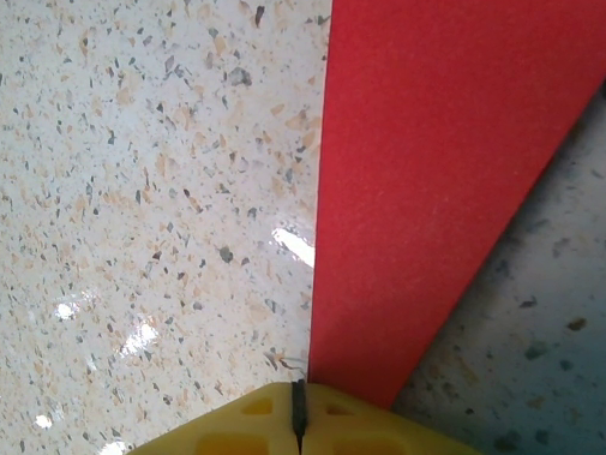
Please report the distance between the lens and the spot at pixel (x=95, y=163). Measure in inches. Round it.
5
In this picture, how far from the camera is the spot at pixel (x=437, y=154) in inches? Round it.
3
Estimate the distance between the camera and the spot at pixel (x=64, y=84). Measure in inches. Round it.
5
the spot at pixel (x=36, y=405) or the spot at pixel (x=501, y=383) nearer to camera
spot at pixel (x=501, y=383)
